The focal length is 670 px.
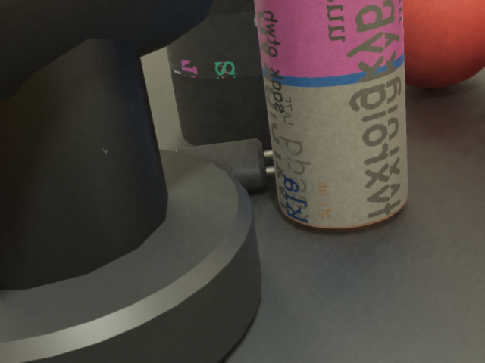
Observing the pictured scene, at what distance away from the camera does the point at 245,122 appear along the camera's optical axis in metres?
0.338

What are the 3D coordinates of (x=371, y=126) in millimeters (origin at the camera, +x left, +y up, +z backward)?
(-46, 20, -240)

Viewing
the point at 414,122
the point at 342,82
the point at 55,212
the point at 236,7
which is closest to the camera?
the point at 55,212

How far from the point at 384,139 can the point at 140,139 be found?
9.4cm

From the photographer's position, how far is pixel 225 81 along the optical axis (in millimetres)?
330

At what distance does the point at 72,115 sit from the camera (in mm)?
176

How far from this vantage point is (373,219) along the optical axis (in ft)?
0.840

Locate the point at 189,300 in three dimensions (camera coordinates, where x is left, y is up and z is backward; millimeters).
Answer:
(14, -32, -182)

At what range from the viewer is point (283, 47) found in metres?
0.233

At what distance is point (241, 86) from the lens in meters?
0.330

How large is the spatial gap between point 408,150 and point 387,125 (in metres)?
0.082

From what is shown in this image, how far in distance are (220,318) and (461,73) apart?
23.6 cm

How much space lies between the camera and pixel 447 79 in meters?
0.371

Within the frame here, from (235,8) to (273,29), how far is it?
86 millimetres

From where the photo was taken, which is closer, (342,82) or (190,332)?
(190,332)

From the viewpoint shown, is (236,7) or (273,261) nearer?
(273,261)

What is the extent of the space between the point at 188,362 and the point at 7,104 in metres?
0.085

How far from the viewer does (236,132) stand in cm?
34.1

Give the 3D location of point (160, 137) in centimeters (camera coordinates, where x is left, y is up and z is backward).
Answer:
(4.7, 2.5, -38.1)

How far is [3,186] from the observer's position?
0.574ft

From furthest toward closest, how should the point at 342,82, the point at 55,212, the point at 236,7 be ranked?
the point at 236,7 → the point at 342,82 → the point at 55,212

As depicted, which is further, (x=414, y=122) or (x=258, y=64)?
(x=414, y=122)

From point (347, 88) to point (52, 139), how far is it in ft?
0.346
